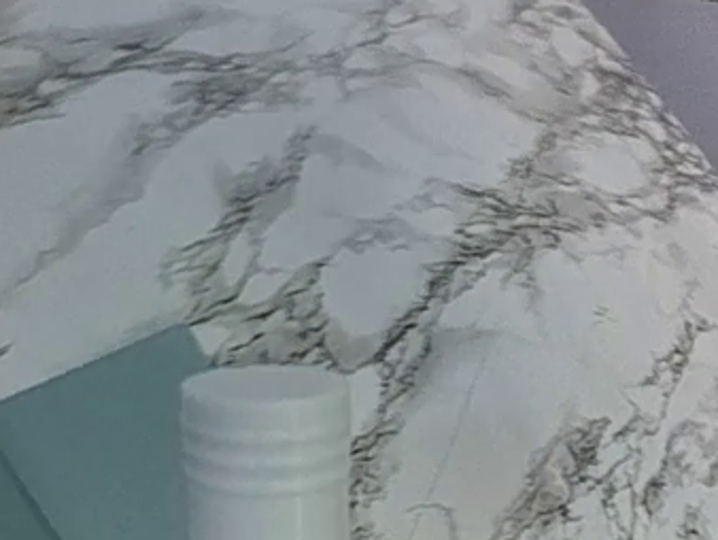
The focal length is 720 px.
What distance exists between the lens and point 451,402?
0.335 meters

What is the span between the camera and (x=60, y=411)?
0.251 meters

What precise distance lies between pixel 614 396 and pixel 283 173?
0.723ft

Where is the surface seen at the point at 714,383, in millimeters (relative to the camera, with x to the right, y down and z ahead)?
(239, 73, 438)

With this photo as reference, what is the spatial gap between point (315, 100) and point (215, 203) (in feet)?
0.318

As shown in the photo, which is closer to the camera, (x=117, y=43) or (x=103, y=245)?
(x=103, y=245)

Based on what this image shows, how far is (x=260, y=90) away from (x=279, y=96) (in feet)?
0.036

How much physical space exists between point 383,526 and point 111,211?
0.591 ft

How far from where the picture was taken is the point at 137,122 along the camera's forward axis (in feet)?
1.083

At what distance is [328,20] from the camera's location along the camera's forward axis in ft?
1.406

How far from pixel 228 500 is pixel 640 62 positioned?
0.650 m

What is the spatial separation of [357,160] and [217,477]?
1.042 feet

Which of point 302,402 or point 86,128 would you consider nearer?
point 302,402

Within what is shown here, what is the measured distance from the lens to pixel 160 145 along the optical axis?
0.329 m

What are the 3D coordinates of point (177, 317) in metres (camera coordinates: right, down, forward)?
(-0.076, 0.020, 0.293)

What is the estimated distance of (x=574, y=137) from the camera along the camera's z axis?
19.14 inches

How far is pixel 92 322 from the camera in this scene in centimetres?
27.5

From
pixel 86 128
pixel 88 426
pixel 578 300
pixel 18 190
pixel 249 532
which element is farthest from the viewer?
pixel 578 300

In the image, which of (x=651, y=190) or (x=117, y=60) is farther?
(x=651, y=190)

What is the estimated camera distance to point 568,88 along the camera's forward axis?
1.695ft

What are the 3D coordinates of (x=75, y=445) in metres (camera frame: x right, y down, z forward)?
(-0.105, 0.066, 0.249)

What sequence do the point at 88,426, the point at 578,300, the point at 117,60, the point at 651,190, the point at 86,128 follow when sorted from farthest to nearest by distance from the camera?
1. the point at 651,190
2. the point at 578,300
3. the point at 117,60
4. the point at 86,128
5. the point at 88,426

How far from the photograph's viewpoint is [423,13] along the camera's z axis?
0.478m
